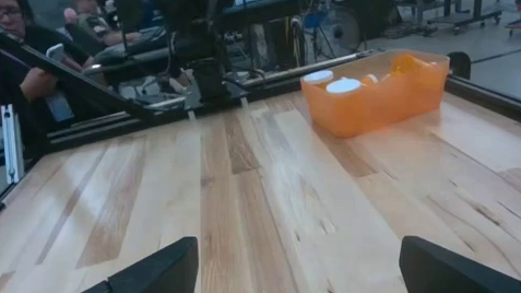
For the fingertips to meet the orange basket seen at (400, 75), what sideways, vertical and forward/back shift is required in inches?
right by 6.6 in / up by 1.3 in / forward by 15.7 in
